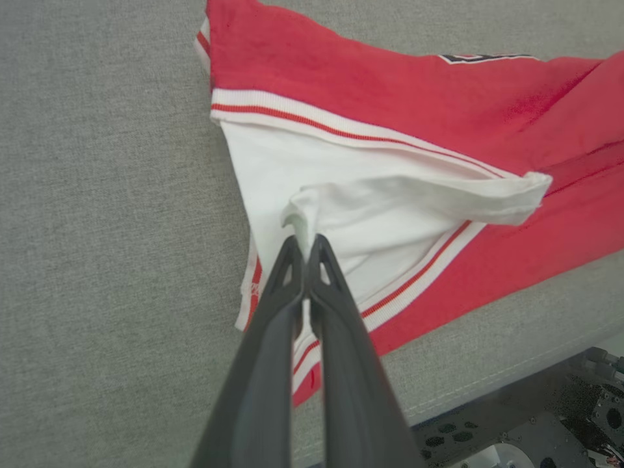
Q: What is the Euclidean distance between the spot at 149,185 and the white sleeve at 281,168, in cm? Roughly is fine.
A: roughly 7 cm
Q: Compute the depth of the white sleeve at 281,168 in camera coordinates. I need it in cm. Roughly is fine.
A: roughly 15 cm
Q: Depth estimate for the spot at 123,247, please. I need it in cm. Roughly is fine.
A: roughly 15 cm
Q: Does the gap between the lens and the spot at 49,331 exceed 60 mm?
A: yes
